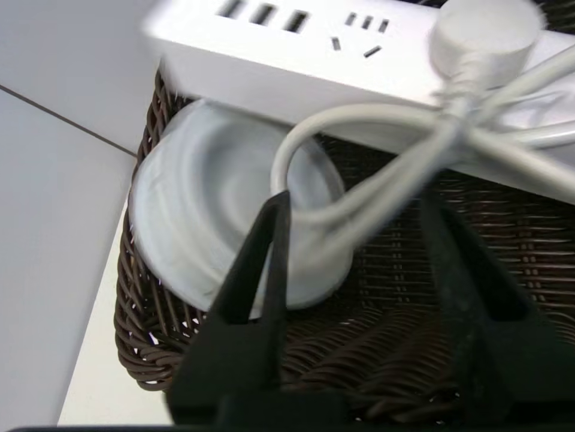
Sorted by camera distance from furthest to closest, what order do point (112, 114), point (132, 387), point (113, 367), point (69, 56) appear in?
point (112, 114), point (113, 367), point (132, 387), point (69, 56)

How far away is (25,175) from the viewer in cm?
34.2

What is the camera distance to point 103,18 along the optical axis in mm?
240

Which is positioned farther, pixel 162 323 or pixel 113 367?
pixel 113 367

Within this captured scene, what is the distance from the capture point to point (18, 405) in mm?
328

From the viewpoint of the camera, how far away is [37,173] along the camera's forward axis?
349 mm

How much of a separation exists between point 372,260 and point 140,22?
0.195 meters

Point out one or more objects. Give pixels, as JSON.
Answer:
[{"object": "white cable", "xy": [372, 209]}]

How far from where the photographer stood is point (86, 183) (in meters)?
0.381

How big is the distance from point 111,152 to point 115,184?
32 mm

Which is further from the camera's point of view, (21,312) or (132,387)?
(21,312)

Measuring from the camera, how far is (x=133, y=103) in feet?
1.078

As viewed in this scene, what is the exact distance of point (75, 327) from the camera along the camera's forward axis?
36.4cm

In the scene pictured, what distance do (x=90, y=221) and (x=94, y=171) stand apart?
4.7 cm

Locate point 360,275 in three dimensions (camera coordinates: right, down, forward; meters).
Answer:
(0.041, 0.033, 0.212)

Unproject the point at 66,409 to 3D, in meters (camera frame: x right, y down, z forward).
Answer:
(-0.187, 0.165, 0.344)

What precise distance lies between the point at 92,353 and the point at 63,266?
0.265ft

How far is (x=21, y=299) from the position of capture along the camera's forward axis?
334 mm
